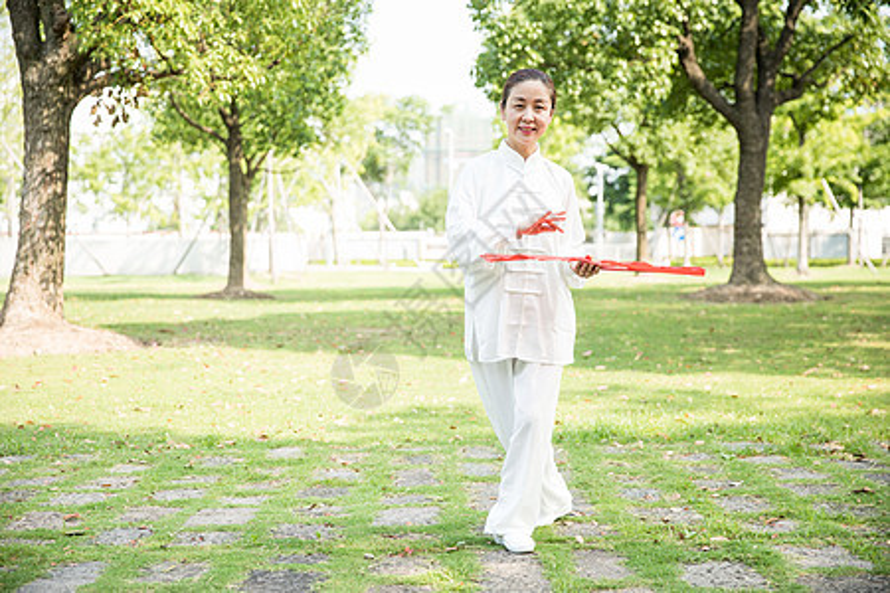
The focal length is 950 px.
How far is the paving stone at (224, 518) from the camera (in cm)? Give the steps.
Edge pixels: (189, 517), (255, 516)
Actual span ≈ 33.9 cm
Apparent span = sqrt((255 - 189)^2 + (517 - 516)^2) = 66 px
Depth = focal length * actual span / apparent span = 950 * 33.9 / 66 = 488.0 cm
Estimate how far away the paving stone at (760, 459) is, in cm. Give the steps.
Edge pixels: (740, 459), (787, 459)
Actual span ≈ 30.5 cm
Apparent span = 787 - 740 = 47 px
Depth = focal length * actual span / apparent span = 950 * 30.5 / 47 = 616.5 cm
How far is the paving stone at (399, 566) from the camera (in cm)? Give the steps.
Edge pixels: (370, 566), (437, 568)
Actual span ≈ 28.4 cm
Apparent span = sqrt((437 - 370)^2 + (568 - 566)^2) = 67 px
Depth = focal length * actual span / apparent span = 950 * 28.4 / 67 = 402.7 cm
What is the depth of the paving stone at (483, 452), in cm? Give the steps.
Edge pixels: (461, 453), (500, 454)
Actual span ≈ 26.9 cm
Apparent span = sqrt((500 - 461)^2 + (454 - 453)^2) = 39 px
Depth = focal length * actual span / apparent span = 950 * 26.9 / 39 = 655.3 cm
